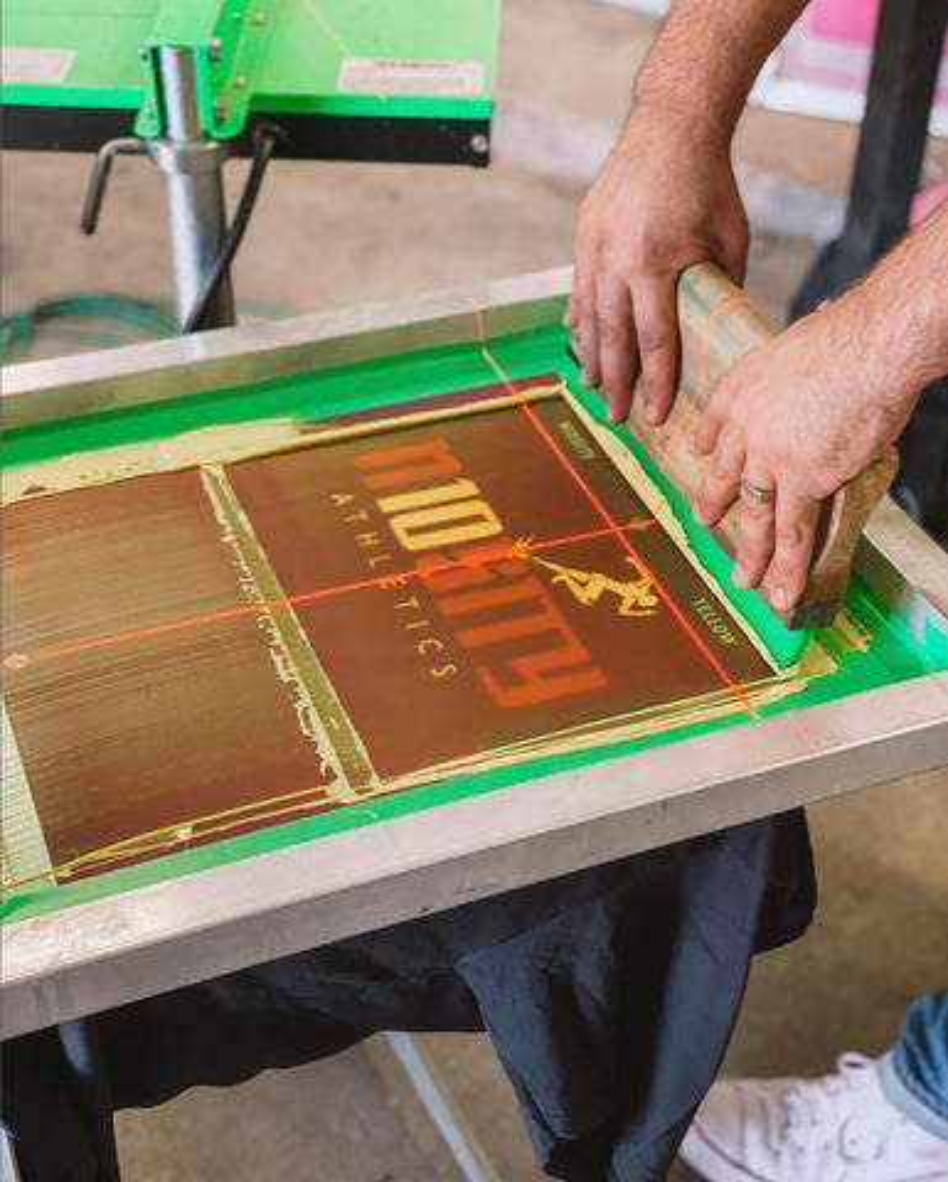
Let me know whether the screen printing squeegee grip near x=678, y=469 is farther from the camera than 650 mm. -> yes
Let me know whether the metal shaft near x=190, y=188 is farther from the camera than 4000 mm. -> no
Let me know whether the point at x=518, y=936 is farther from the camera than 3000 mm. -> no
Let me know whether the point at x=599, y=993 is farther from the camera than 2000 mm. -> no
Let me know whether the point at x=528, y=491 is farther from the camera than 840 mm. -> yes
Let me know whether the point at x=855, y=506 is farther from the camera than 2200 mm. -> no
